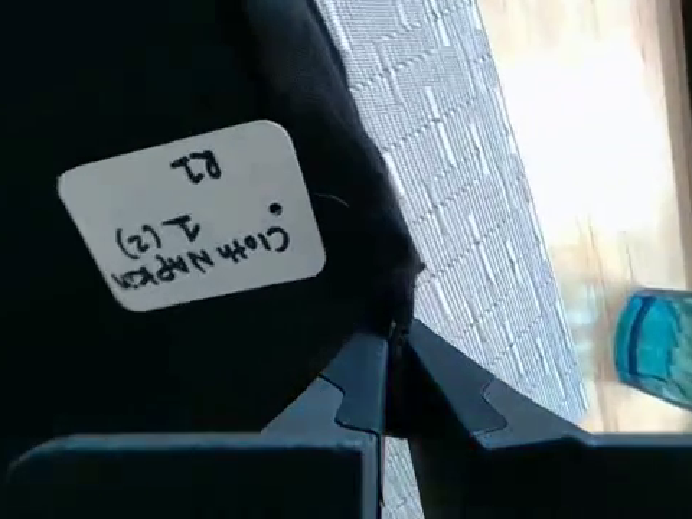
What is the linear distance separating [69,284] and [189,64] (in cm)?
7.1

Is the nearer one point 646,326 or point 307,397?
point 307,397

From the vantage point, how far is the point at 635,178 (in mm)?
274

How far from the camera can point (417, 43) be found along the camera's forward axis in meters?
0.177

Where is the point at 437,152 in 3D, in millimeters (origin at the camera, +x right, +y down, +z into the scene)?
(37, -43, 187)

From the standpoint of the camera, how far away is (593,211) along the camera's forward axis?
0.253 meters

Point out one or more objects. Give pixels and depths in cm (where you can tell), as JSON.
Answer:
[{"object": "placemat", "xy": [453, 216], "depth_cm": 19.6}, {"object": "white label", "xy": [186, 216]}]

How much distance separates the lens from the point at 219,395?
0.153m

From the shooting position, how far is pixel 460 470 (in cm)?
6.4

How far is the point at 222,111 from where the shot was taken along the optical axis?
0.142m

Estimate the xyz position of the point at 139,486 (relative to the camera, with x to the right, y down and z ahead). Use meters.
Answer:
(-0.015, 0.016, 0.034)

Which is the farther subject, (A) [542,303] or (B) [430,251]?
(A) [542,303]

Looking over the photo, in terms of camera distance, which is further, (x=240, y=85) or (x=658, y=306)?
(x=658, y=306)

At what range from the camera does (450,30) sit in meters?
0.185

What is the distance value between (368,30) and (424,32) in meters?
0.026

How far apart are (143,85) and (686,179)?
33.7 cm

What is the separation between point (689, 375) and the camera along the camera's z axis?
0.852ft

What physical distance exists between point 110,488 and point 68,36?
0.416 ft
